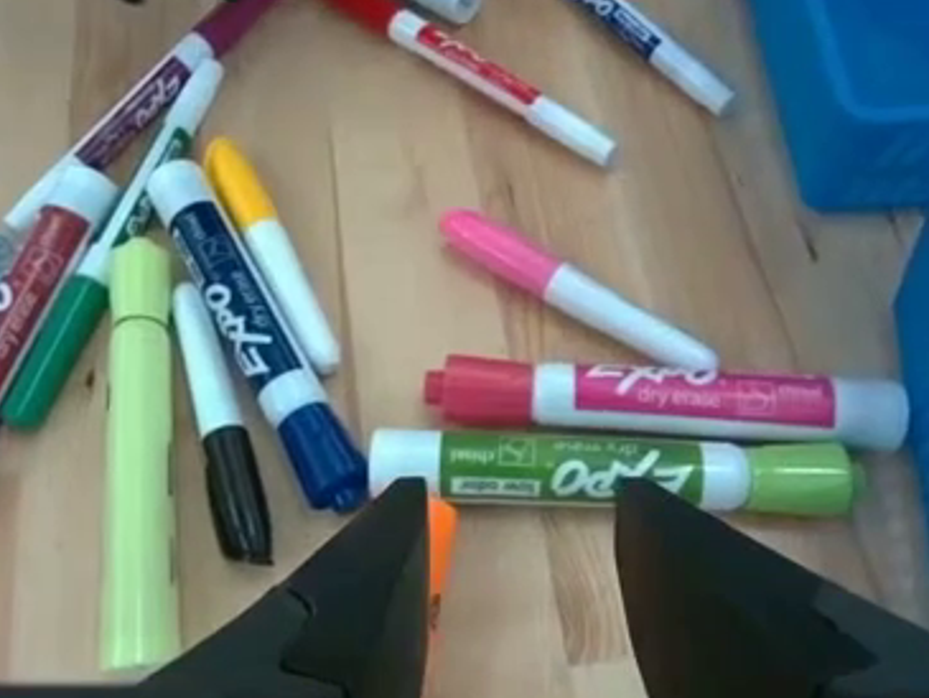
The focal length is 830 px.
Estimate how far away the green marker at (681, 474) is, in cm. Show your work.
Real size ≈ 11.8 cm
Endpoints: (369, 463), (855, 481)
Size in pixels = √((855 - 369)² + (481 - 463)²) = 486 px
Distance = focal length × real size / size in pixels = 830 × 11.8 / 486 = 20.2 cm
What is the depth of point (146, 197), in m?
0.256
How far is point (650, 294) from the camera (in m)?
0.239
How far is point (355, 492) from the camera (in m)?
0.210
